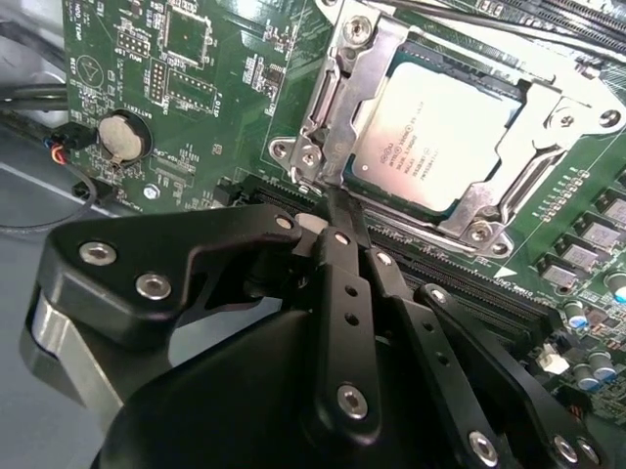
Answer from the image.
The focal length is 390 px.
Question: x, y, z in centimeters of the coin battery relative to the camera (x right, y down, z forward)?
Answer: (-7.9, -4.1, 16.2)

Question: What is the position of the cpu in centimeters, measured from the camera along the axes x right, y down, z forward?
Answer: (4.1, -3.3, 12.8)

